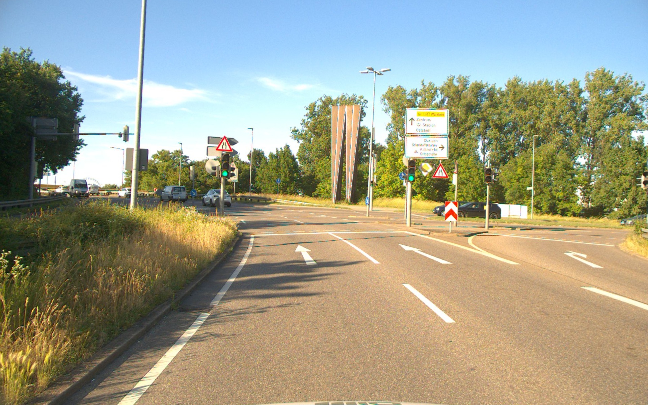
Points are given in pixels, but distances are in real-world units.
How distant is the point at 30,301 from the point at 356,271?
7218 mm

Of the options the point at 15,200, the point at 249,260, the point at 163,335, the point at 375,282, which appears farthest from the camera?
the point at 15,200

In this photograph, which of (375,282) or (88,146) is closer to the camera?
(375,282)

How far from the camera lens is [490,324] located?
22.3ft

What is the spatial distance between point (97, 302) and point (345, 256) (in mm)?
8464

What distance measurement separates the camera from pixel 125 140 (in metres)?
42.6

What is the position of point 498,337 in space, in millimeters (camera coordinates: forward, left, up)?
(6120, -1907, -1481)

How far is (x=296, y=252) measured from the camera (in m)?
15.3

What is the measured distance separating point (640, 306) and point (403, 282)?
3.75 meters

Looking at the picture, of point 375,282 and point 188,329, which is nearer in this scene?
point 188,329

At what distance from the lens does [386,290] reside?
9140 millimetres

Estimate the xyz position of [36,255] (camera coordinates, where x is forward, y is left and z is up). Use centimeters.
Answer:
(833, 448, -82)

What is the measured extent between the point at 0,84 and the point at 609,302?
39649mm

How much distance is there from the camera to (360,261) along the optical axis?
13190 millimetres

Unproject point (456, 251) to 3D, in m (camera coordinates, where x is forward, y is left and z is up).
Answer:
(15.67, -3.65, -1.45)

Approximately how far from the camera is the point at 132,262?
813cm

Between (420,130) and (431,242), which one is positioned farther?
(420,130)

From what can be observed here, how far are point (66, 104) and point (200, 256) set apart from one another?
44414 millimetres

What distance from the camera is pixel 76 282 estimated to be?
6965 mm

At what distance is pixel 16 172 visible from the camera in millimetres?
47750

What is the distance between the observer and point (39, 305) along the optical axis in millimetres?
5465

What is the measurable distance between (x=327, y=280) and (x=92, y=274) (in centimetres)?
424

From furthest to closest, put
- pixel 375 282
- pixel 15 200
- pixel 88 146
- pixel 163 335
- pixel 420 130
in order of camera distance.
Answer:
pixel 88 146 → pixel 15 200 → pixel 420 130 → pixel 375 282 → pixel 163 335
